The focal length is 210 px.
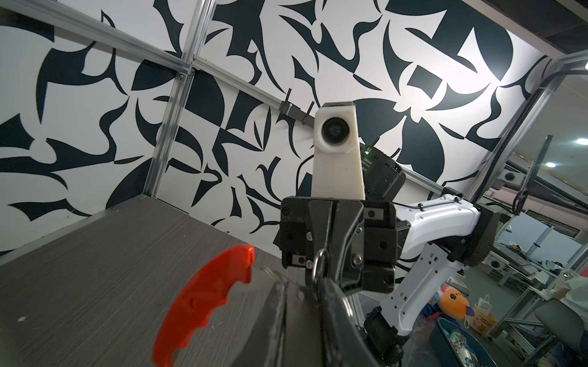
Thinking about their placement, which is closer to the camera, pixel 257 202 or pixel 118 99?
pixel 118 99

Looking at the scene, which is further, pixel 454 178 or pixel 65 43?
pixel 454 178

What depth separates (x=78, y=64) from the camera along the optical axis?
0.383 m

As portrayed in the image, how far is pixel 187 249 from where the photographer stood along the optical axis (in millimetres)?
573

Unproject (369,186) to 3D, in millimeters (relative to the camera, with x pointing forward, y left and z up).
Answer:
(240, -79, -12)

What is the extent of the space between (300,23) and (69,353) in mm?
822

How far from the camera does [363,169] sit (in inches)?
9.55

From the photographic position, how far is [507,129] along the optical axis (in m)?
0.674

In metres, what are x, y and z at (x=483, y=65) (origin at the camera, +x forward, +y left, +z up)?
(0.636, -0.565, 0.318)

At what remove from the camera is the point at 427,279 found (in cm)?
42.5

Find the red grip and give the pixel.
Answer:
(204, 302)

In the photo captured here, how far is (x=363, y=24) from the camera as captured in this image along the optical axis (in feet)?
2.027

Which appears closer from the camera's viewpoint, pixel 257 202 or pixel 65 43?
pixel 65 43

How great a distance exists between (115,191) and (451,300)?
1.218 metres

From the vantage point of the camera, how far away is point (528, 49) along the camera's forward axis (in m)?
0.623

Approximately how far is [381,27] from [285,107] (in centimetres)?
36.4

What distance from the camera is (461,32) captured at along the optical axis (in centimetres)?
61.7

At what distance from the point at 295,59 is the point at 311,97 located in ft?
0.380
